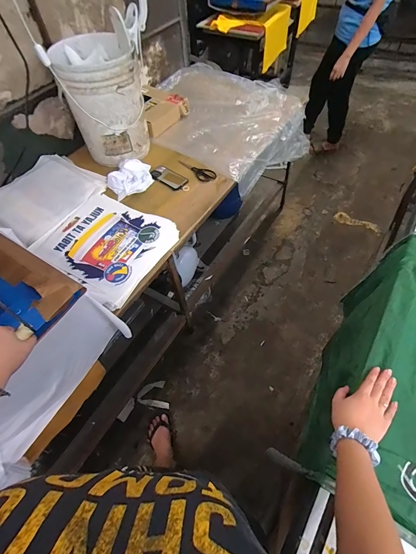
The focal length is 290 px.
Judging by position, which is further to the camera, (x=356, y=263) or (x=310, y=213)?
(x=310, y=213)

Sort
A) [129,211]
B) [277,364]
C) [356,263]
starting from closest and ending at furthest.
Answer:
[129,211] → [277,364] → [356,263]

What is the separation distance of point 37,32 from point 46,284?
1.058m

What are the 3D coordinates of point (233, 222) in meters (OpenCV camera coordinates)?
(0.182, -0.394, 2.101)

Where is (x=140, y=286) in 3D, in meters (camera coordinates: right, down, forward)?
(-0.207, 0.030, 0.890)

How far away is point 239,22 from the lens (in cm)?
200.6

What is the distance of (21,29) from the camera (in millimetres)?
933

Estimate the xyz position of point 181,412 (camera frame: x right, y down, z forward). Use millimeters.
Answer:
(-126, 634, 1358)

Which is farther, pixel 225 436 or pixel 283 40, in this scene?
pixel 283 40

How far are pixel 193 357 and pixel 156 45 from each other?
1.643 metres

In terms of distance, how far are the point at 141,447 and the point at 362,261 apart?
1.577m

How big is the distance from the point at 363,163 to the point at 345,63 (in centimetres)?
76.4

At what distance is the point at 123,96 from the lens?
105.1 centimetres

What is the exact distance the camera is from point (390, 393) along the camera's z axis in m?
0.570

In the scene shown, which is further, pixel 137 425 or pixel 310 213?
pixel 310 213

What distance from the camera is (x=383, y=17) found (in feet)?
5.599

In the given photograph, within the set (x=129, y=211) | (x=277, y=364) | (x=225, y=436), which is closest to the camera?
(x=129, y=211)

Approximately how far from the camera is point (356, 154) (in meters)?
2.346

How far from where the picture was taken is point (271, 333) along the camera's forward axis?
1571 millimetres

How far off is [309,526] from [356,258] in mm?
1612

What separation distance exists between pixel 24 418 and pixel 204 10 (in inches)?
107.56

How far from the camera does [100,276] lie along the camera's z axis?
2.925ft

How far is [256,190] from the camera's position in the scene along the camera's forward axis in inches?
84.59
